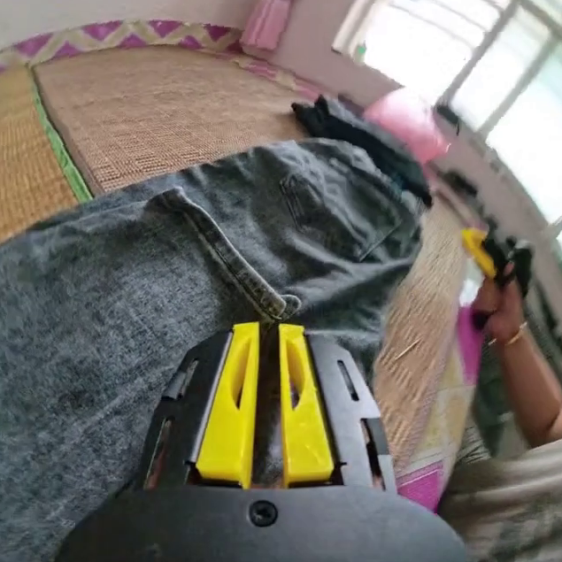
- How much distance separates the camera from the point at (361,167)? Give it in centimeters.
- About 38.6 cm.
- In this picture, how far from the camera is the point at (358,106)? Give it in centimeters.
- The point at (358,106) sits about 119.4 cm away.
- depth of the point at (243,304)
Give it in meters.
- It's about 0.194 m away.
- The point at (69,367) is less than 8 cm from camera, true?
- Nope
